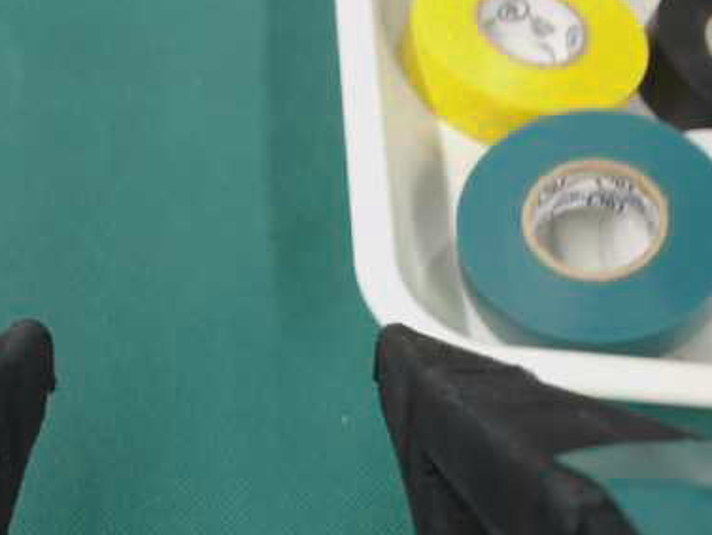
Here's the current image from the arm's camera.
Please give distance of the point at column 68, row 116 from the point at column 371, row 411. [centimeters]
12.2
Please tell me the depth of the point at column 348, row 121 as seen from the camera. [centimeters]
31.9
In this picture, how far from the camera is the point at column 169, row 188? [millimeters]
341
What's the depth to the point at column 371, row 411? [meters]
0.313
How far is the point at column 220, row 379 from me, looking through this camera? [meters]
0.308
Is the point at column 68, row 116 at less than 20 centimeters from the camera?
No.
